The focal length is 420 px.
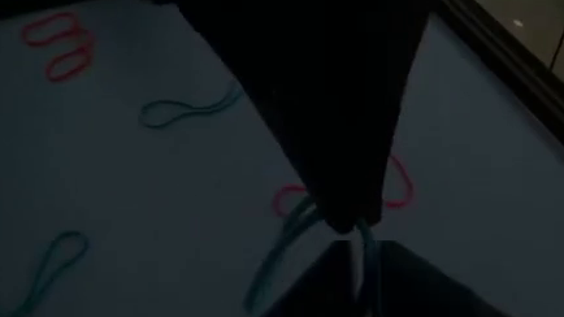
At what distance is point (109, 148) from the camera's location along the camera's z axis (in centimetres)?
39.8

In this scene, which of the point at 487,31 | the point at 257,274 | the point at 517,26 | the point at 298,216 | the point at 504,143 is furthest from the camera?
the point at 517,26

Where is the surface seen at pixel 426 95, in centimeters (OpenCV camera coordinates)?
(14.7, -6.3, 41.8)

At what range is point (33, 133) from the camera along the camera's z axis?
0.413 m

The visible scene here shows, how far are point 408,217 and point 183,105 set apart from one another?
23.7 centimetres

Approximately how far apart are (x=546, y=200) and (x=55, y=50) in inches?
19.99

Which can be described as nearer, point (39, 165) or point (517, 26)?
point (39, 165)

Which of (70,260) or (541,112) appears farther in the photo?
(541,112)

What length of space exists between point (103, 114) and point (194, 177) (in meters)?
0.119

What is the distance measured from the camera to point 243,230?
339 mm

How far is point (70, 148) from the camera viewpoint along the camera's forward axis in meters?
0.400

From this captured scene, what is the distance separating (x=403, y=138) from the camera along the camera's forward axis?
386 millimetres

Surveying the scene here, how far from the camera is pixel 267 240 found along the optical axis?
1.089ft

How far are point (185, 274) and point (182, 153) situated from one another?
4.53 inches

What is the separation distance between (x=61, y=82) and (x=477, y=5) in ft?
1.517

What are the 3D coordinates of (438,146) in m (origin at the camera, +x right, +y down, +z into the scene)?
(0.145, -0.011, 0.378)

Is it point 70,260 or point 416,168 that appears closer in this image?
point 70,260

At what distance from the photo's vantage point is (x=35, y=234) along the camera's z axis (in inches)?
13.76

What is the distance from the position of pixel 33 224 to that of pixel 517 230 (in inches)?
15.38

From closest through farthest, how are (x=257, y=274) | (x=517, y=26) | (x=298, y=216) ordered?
(x=257, y=274) < (x=298, y=216) < (x=517, y=26)

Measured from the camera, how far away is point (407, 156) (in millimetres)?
373

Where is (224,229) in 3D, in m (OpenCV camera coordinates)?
(-0.045, 0.057, 0.341)

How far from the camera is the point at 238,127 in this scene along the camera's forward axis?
404 mm
